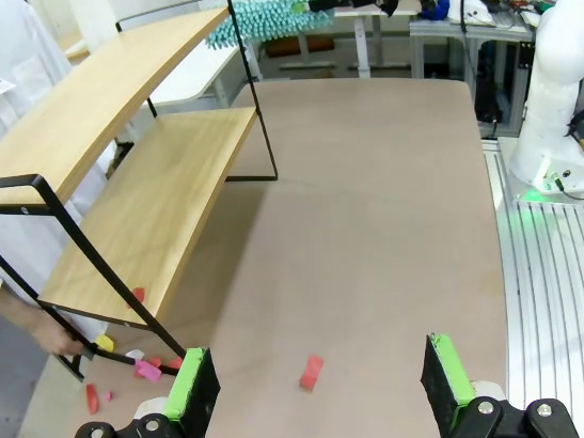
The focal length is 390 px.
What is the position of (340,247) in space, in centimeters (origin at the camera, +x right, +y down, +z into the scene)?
(7.5, 4.4, 60.1)

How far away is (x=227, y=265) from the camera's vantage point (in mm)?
619

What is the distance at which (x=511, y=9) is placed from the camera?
1620 mm

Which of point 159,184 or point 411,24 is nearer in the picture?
point 159,184

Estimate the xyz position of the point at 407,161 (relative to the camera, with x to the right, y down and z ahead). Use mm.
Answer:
(219, -110, 712)

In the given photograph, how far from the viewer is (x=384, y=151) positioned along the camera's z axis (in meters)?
0.742

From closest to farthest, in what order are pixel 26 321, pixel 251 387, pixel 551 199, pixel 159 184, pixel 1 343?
pixel 251 387, pixel 159 184, pixel 26 321, pixel 551 199, pixel 1 343

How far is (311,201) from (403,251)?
19.2 centimetres

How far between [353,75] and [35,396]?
2.790 meters

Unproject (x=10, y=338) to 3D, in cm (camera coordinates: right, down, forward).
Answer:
(-151.6, 62.0, 161.9)

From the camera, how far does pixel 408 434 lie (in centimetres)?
39.2

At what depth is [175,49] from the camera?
1.314 feet

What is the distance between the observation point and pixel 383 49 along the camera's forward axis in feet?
10.099

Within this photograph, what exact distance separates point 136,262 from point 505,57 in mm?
2340

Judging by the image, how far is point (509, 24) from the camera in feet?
4.959

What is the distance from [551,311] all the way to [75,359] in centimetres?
160.6

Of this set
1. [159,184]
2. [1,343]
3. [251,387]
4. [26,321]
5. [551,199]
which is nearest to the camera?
[251,387]

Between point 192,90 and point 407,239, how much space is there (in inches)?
32.52

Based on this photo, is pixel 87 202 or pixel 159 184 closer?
pixel 159 184

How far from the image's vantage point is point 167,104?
3.617ft

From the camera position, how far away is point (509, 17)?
5.151 ft

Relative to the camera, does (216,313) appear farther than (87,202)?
No

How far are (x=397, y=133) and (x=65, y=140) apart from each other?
0.643 m
